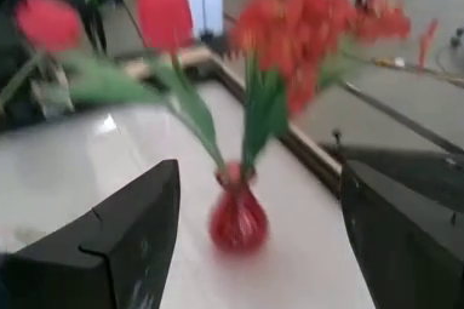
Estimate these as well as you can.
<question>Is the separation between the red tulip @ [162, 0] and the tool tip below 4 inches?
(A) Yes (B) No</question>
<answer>B</answer>
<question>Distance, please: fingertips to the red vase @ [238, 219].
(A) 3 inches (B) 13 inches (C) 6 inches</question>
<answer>B</answer>
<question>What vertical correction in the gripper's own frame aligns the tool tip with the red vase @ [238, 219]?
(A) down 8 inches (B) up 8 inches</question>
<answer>A</answer>
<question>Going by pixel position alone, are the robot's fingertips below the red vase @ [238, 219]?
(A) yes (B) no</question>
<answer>B</answer>
